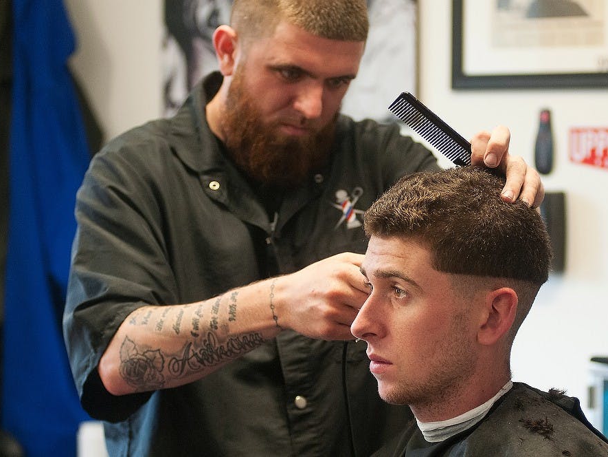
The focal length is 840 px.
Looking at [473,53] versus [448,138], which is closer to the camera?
[448,138]

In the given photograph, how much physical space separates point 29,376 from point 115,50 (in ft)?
4.46

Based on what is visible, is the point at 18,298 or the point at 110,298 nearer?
the point at 110,298

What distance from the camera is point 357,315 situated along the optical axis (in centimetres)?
141

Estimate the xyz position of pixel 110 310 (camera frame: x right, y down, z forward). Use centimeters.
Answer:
(-37, 16, 162)

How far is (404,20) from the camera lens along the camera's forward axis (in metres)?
3.05

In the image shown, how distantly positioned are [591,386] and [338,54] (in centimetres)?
148

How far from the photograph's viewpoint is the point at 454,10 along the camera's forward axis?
2.99 metres

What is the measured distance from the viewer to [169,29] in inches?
133

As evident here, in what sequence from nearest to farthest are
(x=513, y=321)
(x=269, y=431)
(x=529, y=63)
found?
(x=513, y=321), (x=269, y=431), (x=529, y=63)

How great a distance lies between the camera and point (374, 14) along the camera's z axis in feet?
10.1

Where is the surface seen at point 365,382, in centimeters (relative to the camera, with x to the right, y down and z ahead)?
(13, 33, 180)

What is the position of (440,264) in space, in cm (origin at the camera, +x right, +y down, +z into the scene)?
(22, 6, 137)

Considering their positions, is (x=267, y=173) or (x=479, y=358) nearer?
(x=479, y=358)

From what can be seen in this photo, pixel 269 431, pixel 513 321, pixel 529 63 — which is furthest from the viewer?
pixel 529 63

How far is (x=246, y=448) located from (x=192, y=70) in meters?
1.97

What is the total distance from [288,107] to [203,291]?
0.44 m

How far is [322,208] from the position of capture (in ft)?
6.28

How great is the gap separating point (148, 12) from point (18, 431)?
174 centimetres

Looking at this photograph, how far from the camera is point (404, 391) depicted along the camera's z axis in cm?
141

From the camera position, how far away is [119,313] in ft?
5.29

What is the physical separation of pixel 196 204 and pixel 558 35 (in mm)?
1627

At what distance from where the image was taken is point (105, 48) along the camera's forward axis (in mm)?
3518
